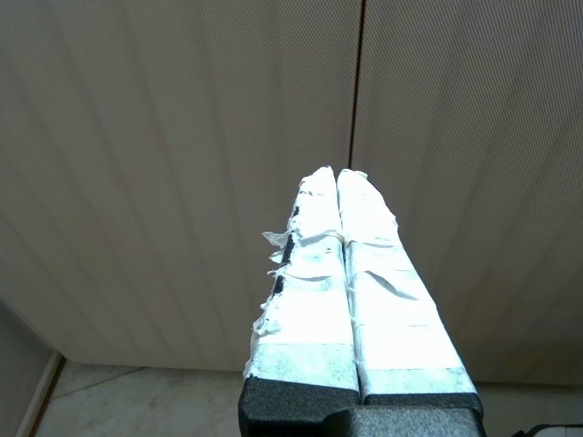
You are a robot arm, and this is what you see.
Question: Compute the depth of point [321, 150] in camera coordinates. Tell me briefly.
Answer: It's roughly 34.0 centimetres from the lens.

Question: Give the 3D distance separating point [410, 41] and point [204, 124]. Tell me briefly.
Answer: About 15.3 centimetres, straight-line.

Question: For point [193, 292] and point [410, 96], which is farther from the camera? Tell me briefly.
Answer: That's point [193, 292].

Question: How far off is point [204, 124] from whoever took this picture? Tell me briefly.
Answer: 33.0 centimetres from the camera.

Question: What's the length of the vector from point [410, 96] to point [193, 292]? Tell me briefly.
Answer: 33.8 centimetres

